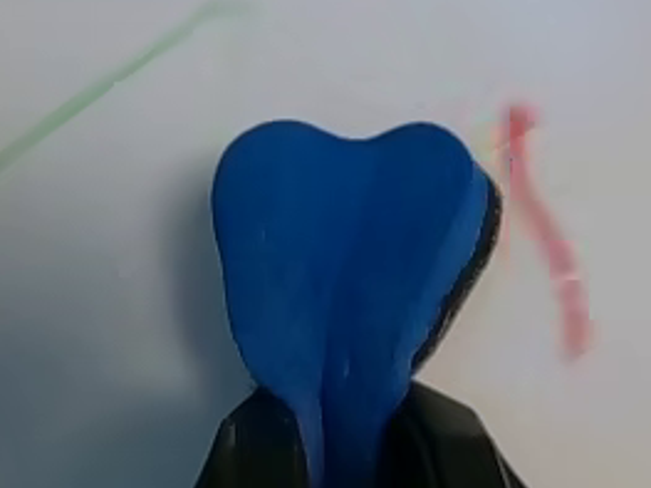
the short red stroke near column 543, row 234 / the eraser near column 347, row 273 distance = 58 mm
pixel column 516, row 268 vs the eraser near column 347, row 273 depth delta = 44 mm
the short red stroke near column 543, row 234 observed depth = 176 mm
